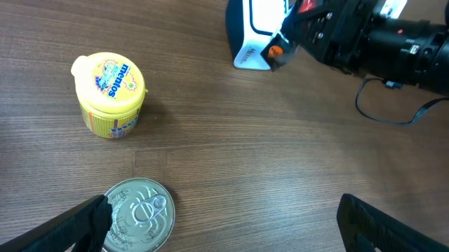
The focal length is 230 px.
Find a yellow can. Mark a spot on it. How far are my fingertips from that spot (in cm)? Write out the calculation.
Where the fingertips would meet: at (222, 206), depth ~ 9.5 cm
Yellow can: at (109, 82), depth ~ 18.3 cm
Forward = object depth - fingertip depth = 18.3 - 9.5 = 8.8 cm
Right of the fingertips ~ -9.2 cm
Down from the fingertips ~ -6.9 cm
Distance = sqrt(forward**2 + right**2 + down**2) = sqrt(8.8**2 + (-9.2)**2 + (-6.9)**2) = 14.5 cm
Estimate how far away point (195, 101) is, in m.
0.33
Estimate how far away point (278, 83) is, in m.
0.41
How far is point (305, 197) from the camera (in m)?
0.36
